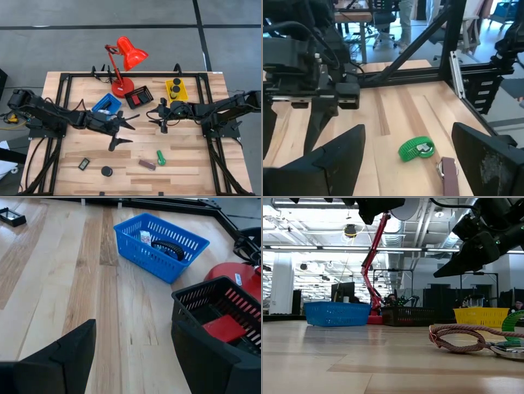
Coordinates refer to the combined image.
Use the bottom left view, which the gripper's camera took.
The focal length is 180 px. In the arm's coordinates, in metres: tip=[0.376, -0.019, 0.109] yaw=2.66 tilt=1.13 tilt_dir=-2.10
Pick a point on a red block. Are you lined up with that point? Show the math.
Red block: pixel (224, 329)
Going straight down, the gripper lands at: (114, 389)
Gap right in the picture ≈ 0.151 m
Gap up in the picture ≈ 0.078 m
Picture right, in the arm's axes = (cos(yaw), sin(yaw)) = (cos(2.66), sin(2.66)) = (-0.886, 0.463)
Picture up, in the arm's axes = (-sin(yaw), cos(yaw)) = (-0.463, -0.886)
Move = gap right · picture right + gap up · picture up = 0.151 · (-0.886, 0.463) + 0.078 · (-0.463, -0.886) = (-0.170, 0.001) m
New position = tip + move = (0.376, -0.019) + (-0.170, 0.001) = (0.206, -0.018) m
Length of the move = √((-0.170)² + 0.001²) = 0.170 m
Lined up (within 0.02 m)? 0.170 ≥ 0.02, so no
